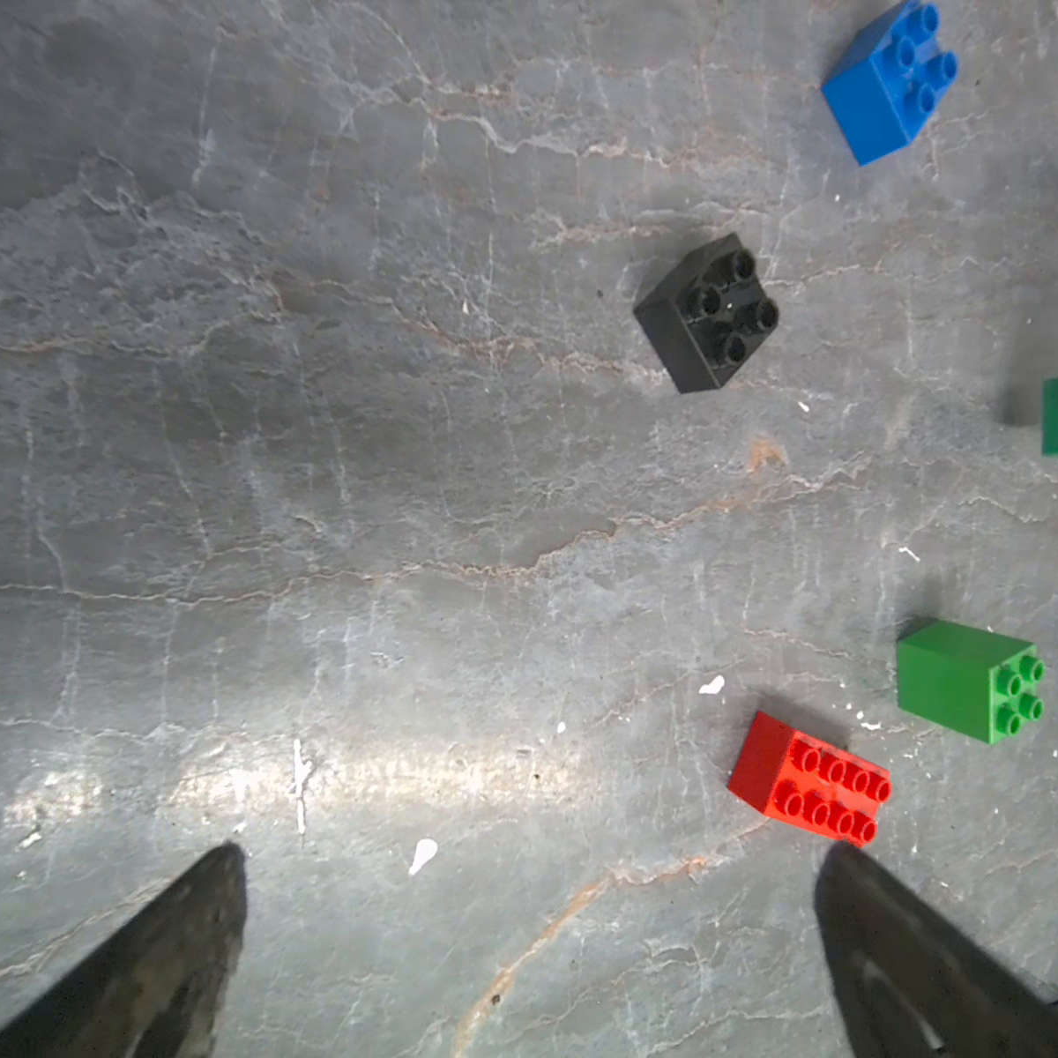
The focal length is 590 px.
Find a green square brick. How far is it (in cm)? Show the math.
Pixel: (970, 674)
Opposite edges: (957, 731), (982, 630)
Apparent size = sqrt((982 - 957)**2 + (731 - 630)**2) = 104 px
True size ~ 4.2 cm
Depth = focal length * true size / apparent size = 590 * 4.2 / 104 = 23.8 cm
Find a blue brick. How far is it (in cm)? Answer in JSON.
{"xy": [894, 75], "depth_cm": 19.6}
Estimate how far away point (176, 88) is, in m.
0.132
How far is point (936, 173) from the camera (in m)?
0.240
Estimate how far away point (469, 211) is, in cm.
16.3
